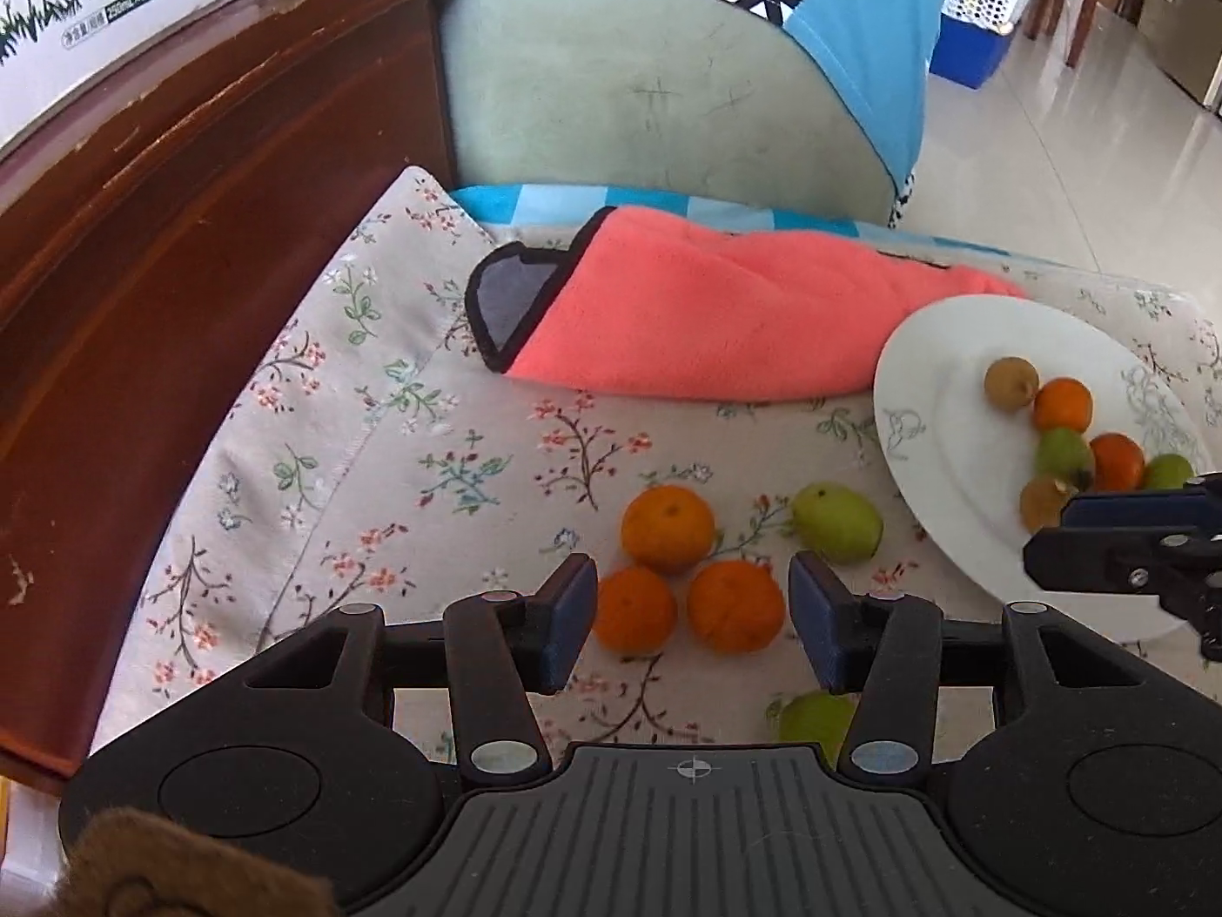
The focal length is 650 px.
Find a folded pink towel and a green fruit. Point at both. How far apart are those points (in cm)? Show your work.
Folded pink towel: at (740, 331), depth ≈ 29.4 cm
Green fruit: at (836, 522), depth ≈ 23.5 cm
Offset across the image ≈ 8.4 cm
Depth offset = 29.4 - 23.5 = 5.9 cm
Distance = sqrt(offset across the image^2 + depth offset^2) = sqrt(8.4^2 + 5.9^2) = 10.3 cm
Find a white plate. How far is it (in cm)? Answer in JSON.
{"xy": [947, 367], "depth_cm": 30.8}
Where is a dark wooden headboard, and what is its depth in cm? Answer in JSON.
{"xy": [174, 227], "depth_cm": 18.1}
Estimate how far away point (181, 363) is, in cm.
19.9
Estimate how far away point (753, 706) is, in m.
0.207
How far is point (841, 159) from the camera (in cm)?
39.2
